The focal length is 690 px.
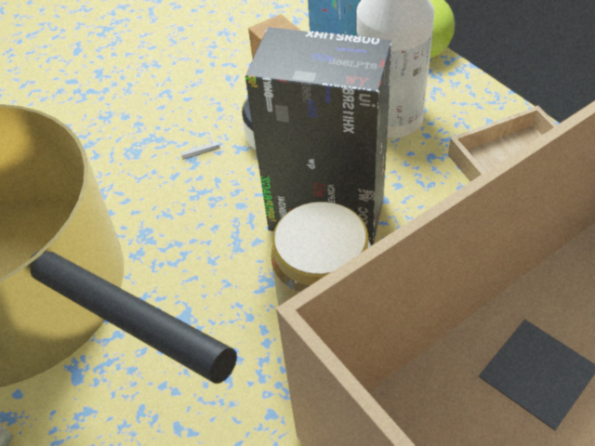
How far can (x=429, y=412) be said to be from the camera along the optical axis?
498mm

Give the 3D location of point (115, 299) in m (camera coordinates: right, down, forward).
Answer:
(-0.110, 0.047, 0.426)

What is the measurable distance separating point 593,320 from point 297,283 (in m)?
0.25

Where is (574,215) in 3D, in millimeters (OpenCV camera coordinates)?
(226, -6, 553)

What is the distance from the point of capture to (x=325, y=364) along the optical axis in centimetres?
34.3

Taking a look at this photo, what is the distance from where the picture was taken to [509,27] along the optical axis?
7.471 ft

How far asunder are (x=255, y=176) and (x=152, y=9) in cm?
32.0

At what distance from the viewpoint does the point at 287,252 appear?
0.47 metres

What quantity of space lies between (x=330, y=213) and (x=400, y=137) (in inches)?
8.76

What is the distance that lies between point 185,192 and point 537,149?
34.4 centimetres

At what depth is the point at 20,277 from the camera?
467 mm

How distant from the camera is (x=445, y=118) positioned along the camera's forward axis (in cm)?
70.2

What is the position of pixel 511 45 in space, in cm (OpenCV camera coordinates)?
(69.9, -57.8, 221.2)

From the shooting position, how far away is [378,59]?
49.1 cm

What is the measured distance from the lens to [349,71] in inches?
19.04

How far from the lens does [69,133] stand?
0.55m
